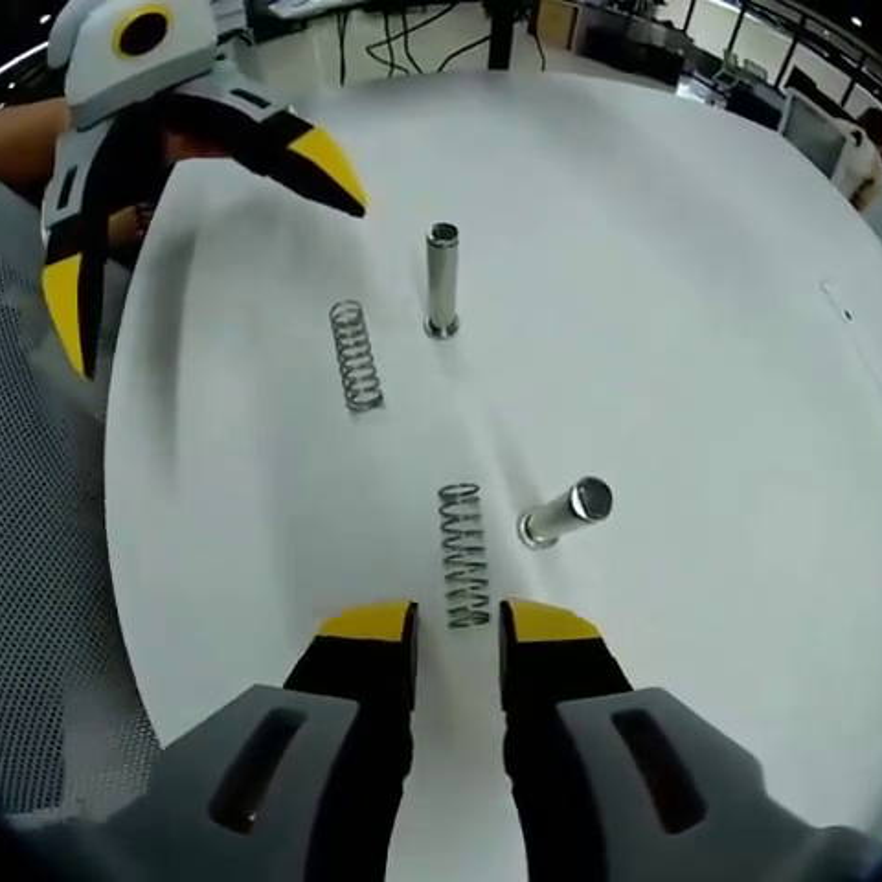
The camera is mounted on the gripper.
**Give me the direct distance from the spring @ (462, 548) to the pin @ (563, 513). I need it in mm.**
54 millimeters

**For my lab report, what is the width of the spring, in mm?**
17 millimeters

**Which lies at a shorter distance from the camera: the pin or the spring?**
the pin

